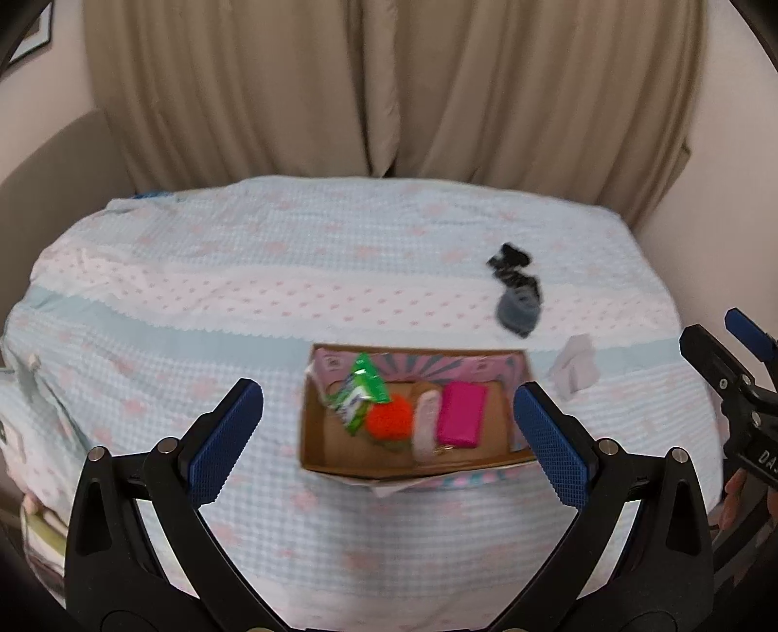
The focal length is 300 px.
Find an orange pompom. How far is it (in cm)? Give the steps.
Pixel: (389, 421)
Opposite edges: (365, 416), (413, 418)
Size in the image = sqrt((413 - 365)**2 + (418 - 416)**2) = 48 px
Physical size ~ 6.6 cm
Depth = focal length * physical size / size in the image = 300 * 6.6 / 48 = 41.2 cm
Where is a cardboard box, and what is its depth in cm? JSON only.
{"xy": [321, 447], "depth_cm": 37.8}
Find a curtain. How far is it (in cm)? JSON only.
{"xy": [389, 88], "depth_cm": 64.5}
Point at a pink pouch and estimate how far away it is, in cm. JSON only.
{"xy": [462, 413], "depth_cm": 40.6}
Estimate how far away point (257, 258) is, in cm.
63.1
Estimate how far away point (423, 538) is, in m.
0.318
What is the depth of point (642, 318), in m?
0.588
